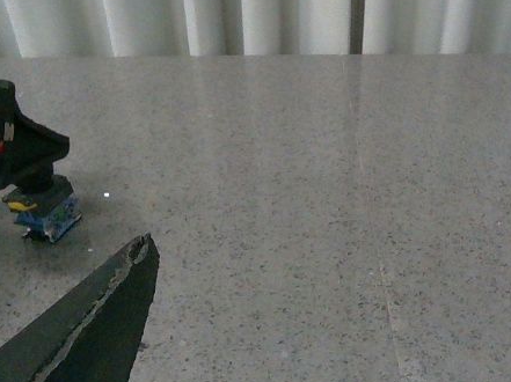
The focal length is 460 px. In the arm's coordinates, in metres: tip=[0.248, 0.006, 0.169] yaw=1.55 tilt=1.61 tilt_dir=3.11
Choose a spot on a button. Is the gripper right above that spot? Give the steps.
Button: pixel (43, 213)
Going straight down, the gripper lands: below the image
Offset right in the image ≈ -0.185 m
Offset up in the image ≈ 0.182 m
Image right, in the arm's axes = (cos(yaw), sin(yaw)) = (cos(1.55), sin(1.55)) = (0.021, 1.000)
Image up, in the arm's axes = (-sin(yaw), cos(yaw)) = (-1.000, 0.021)
Move = offset right × image right + offset up × image up = -0.185 × (0.021, 1.000) + 0.182 × (-1.000, 0.021) = (-0.186, -0.181) m
New position = tip + move = (0.248, 0.006) + (-0.186, -0.181) = (0.062, -0.175) m
Length of the move = √((-0.186)² + (-0.181)²) = 0.260 m
Lined up (within 0.02 m)? 0.260 ≥ 0.02, so no
